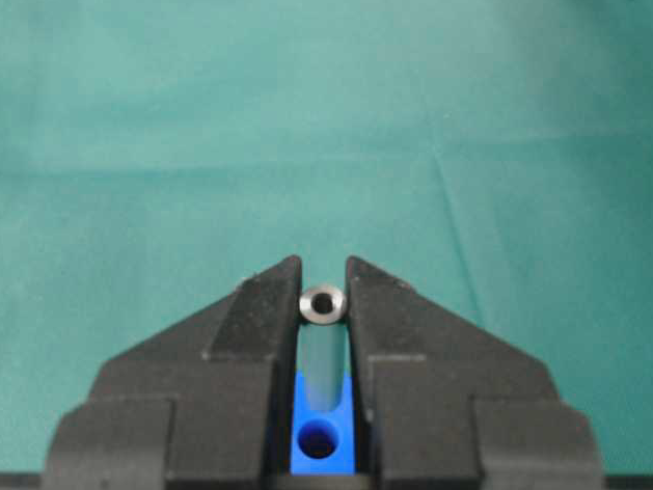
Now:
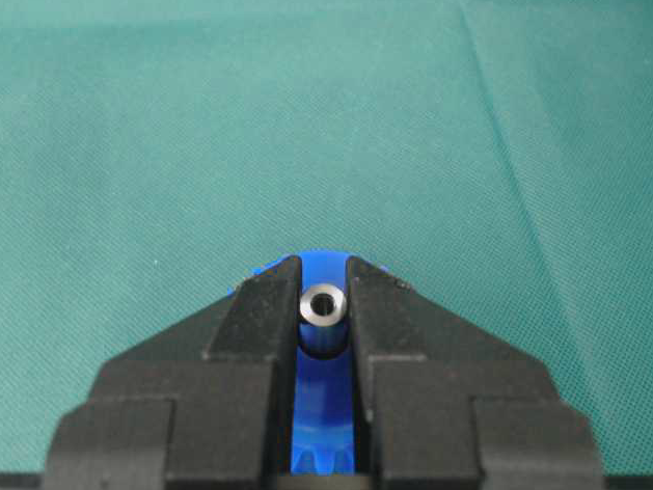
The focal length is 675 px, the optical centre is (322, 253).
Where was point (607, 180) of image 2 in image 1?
[553, 308]
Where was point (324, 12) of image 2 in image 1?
[325, 162]
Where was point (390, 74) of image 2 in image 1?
[378, 215]
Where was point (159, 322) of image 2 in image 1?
hidden
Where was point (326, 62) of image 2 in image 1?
[325, 205]
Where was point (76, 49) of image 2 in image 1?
[122, 190]
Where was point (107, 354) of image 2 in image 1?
hidden
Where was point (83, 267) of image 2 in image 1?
hidden
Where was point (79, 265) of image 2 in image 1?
hidden
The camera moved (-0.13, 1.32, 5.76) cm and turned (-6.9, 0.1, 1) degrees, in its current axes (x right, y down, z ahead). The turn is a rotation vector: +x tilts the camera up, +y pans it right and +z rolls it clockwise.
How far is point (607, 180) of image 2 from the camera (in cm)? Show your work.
Match in image 1: (553, 308)
Lens distortion: small
Without the rotation = (553, 308) rotated by (6.9, -0.1, -1) degrees = (551, 223)
Parallax in x = 551 - 607 = -56 px
Pixels from centre = 551 - 322 = 229 px
Depth = (focal length * move right - pixels from centre * move ahead) / parallax = (675 * (-0.13) - 229 * 5.76) / (-56) = (-87.75 - 1319.04) / (-56) = -1406.79 / (-56) = 25.1 cm
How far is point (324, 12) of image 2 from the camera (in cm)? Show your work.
Match in image 1: (325, 162)
Lens distortion: small
Without the rotation = (325, 162) rotated by (6.9, -0.1, -1) degrees = (322, 77)
Parallax in y = 77 - 12 = 65 px
Pixels from centre = 77 - 253 = -176 px
Depth = (focal length * move down - pixels from centre * move ahead) / parallax = (675 * 1.32 - (-176) * 5.76) / 65 = (891 - (-1013.76)) / 65 = 1904.76 / 65 = 29.3 cm
